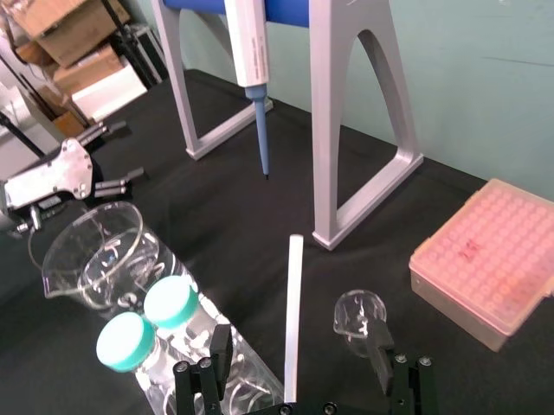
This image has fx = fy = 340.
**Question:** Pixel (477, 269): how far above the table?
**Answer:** Its height is 2.0 in.

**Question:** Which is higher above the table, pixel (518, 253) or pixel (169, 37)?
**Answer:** It's pixel (169, 37).

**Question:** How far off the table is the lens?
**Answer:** The camera is at 11.9 in.

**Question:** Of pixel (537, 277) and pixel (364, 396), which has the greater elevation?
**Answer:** Pixel (537, 277) is higher.

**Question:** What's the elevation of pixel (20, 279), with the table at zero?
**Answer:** Its height is 0.0 in.

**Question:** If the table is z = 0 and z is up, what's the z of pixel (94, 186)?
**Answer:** Its height is 4.0 in.

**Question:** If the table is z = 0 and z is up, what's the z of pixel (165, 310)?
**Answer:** Its height is 4.8 in.

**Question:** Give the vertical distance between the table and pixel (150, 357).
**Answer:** It's 4.1 in up.

